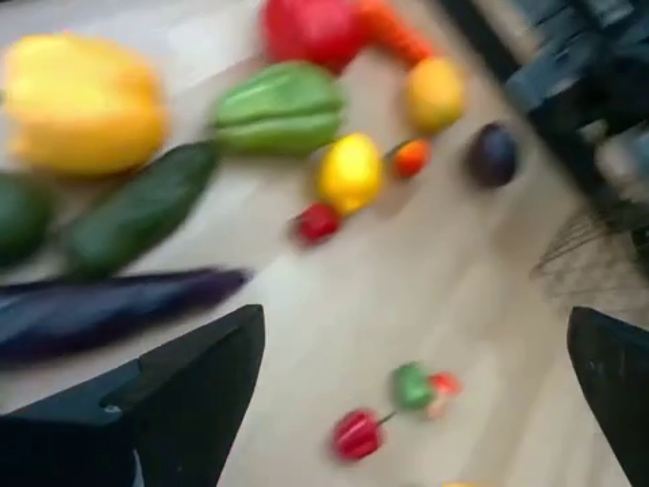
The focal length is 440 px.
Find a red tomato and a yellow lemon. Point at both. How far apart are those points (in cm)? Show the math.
Red tomato: at (313, 29), depth ≈ 35.3 cm
Yellow lemon: at (436, 83), depth ≈ 44.2 cm
Difference across the image ≈ 11.1 cm
Depth difference = 44.2 - 35.3 = 8.9 cm
Distance = √(difference across the image² + depth difference²) = √(11.1² + 8.9²) = 14.2 cm
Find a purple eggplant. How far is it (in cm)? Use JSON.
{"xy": [30, 322], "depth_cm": 21.3}
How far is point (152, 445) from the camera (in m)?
0.063
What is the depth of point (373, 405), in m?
0.343
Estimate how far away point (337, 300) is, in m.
0.355
